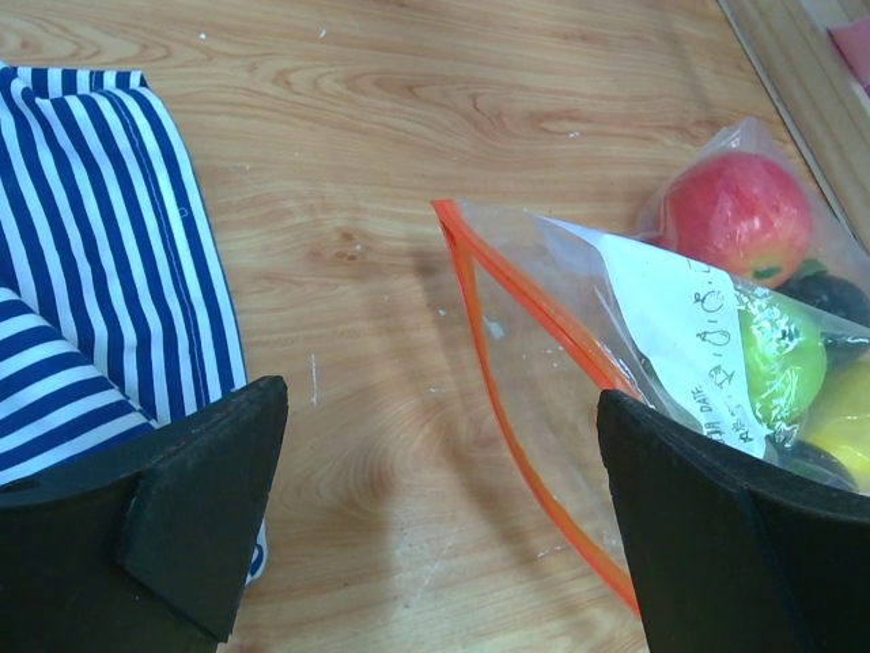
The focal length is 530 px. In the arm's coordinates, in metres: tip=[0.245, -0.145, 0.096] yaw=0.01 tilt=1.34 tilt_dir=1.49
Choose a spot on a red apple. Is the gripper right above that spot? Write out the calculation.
Red apple: at (734, 210)
Spot straight below the gripper: (366, 456)
Offset right in the image: about 0.167 m
Offset up in the image: about 0.132 m
Image right, in the arm's axes = (cos(yaw), sin(yaw)) = (cos(0.01), sin(0.01)) = (1.000, 0.010)
Image up, in the arm's axes = (-sin(yaw), cos(yaw)) = (-0.010, 1.000)
Move = offset right * image right + offset up * image up = 0.167 * (1.000, 0.010) + 0.132 * (-0.010, 1.000) = (0.166, 0.134) m
New position = tip + move = (0.245, -0.145) + (0.166, 0.134) = (0.411, -0.011) m
Distance to move = sqrt(0.166^2 + 0.134^2) = 0.213 m
Lined up (within 0.02 m)? 0.213 >= 0.02, so no
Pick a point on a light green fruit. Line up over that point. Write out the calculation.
Light green fruit: at (775, 354)
Spot straight below the gripper: (366, 456)
Offset right in the image: about 0.159 m
Offset up in the image: about 0.046 m
Image right, in the arm's axes = (cos(yaw), sin(yaw)) = (cos(0.01), sin(0.01)) = (1.000, 0.010)
Image up, in the arm's axes = (-sin(yaw), cos(yaw)) = (-0.010, 1.000)
Move = offset right * image right + offset up * image up = 0.159 * (1.000, 0.010) + 0.046 * (-0.010, 1.000) = (0.159, 0.048) m
New position = tip + move = (0.245, -0.145) + (0.159, 0.048) = (0.404, -0.097) m
Distance to move = sqrt(0.159^2 + 0.048^2) = 0.166 m
Already lined up (within 0.02 m)? 0.166 >= 0.02, so no
